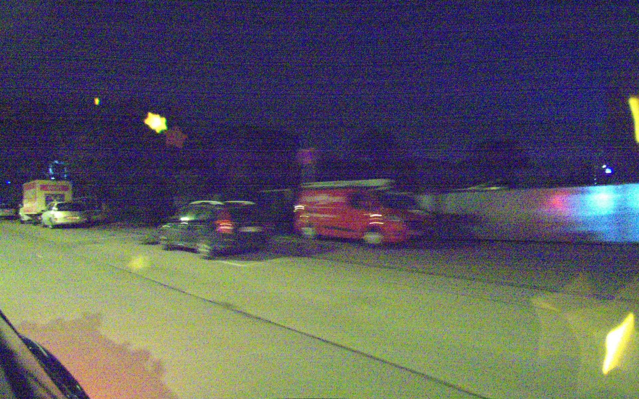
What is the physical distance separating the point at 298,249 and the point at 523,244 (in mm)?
7778

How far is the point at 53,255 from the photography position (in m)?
10.0

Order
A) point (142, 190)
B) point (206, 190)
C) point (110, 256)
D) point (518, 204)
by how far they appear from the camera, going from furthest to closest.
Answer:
point (142, 190), point (206, 190), point (518, 204), point (110, 256)

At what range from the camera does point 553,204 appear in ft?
38.2

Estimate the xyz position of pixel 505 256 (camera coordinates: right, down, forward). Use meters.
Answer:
(5.07, 1.50, 8.80)

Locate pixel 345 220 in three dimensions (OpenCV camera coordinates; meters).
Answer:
(1.05, 0.74, 11.34)

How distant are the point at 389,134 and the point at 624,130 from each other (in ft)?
140

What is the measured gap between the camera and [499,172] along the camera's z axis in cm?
4085

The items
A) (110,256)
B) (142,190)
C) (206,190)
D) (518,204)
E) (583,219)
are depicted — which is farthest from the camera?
(142,190)

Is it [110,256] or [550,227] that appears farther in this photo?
[550,227]

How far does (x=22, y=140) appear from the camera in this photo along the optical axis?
3737cm

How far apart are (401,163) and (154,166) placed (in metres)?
23.5

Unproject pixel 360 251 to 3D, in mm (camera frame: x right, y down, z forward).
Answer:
(1344, 1523, 9726)

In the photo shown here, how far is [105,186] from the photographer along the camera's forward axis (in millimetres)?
24257

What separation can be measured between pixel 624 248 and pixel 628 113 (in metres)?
20.0

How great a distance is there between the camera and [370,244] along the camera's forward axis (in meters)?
10.5

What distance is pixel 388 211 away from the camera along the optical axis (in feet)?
34.1

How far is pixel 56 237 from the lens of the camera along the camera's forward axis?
52.9 ft

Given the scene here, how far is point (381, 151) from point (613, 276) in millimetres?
61781

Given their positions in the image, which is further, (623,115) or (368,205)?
(623,115)

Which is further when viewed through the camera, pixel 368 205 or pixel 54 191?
pixel 54 191

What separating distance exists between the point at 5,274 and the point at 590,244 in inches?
642

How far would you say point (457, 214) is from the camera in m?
13.8
